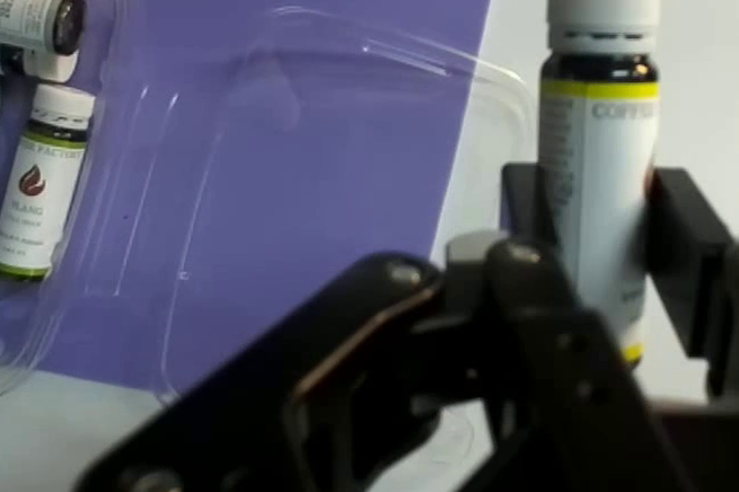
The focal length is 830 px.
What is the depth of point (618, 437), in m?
0.08
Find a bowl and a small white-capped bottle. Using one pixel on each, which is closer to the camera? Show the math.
Bowl: at (107, 24), depth ≈ 34.5 cm
Small white-capped bottle: at (598, 115), depth ≈ 15.3 cm
Depths: 15.3 < 34.5
Closer: small white-capped bottle
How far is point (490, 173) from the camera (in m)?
0.37
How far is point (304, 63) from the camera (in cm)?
35.7
